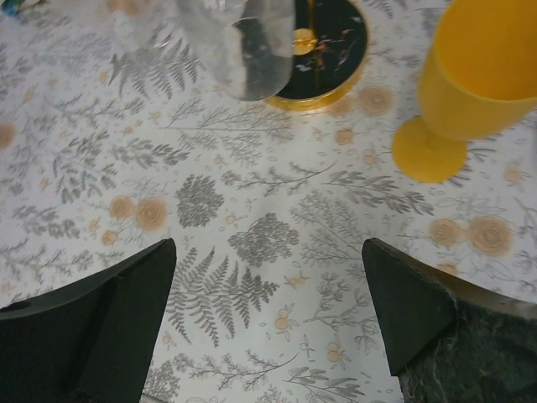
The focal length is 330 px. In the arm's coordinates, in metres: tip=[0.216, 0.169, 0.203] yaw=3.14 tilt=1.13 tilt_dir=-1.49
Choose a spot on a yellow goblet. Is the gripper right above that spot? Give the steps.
Yellow goblet: at (478, 80)
Going straight down, the gripper lands at: (308, 270)
Gap right in the picture ≈ 0.140 m
Gap up in the picture ≈ 0.130 m
Picture right, in the arm's axes = (cos(yaw), sin(yaw)) = (cos(3.14), sin(3.14)) = (-1.000, 0.002)
Picture up, in the arm's axes = (-sin(yaw), cos(yaw)) = (-0.002, -1.000)
Move = gap right × picture right + gap up × picture up = 0.140 × (-1.000, 0.002) + 0.130 × (-0.002, -1.000) = (-0.140, -0.130) m
Target = tip + move = (0.216, 0.169) + (-0.140, -0.130) = (0.076, 0.039) m
Length of the move = √((-0.140)² + (-0.130)²) = 0.191 m
Lined up (within 0.02 m)? 0.191 ≥ 0.02, so no
